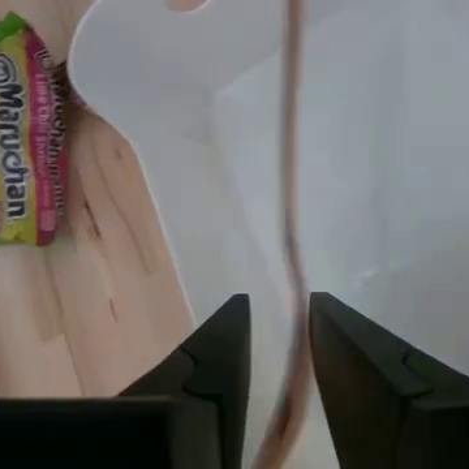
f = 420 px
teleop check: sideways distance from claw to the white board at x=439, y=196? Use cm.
Right by 7 cm
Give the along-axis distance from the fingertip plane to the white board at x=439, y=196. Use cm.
7 cm
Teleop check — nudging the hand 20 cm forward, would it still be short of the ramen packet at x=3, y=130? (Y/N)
N
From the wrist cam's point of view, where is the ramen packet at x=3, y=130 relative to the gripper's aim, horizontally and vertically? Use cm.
Left by 15 cm / up by 3 cm
